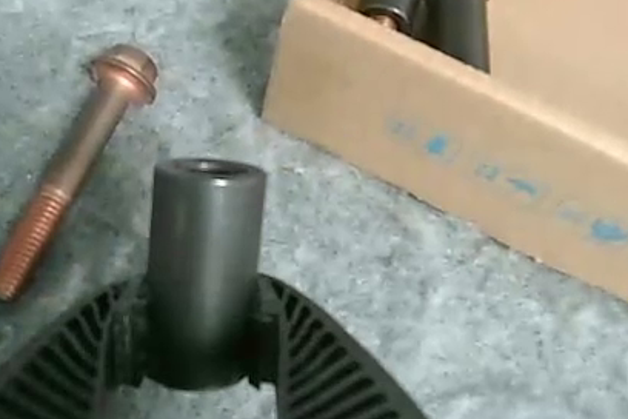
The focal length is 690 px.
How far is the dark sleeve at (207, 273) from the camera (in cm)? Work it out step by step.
True size ≈ 1.9 cm
Edges: (148, 270), (256, 277)
Apparent size = √((256 − 148)² + (277 − 270)²) = 108 px
Distance = focal length × true size / apparent size = 690 × 1.9 / 108 = 12.1 cm
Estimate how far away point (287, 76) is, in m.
0.177
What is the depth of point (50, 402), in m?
0.092
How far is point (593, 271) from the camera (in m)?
0.178
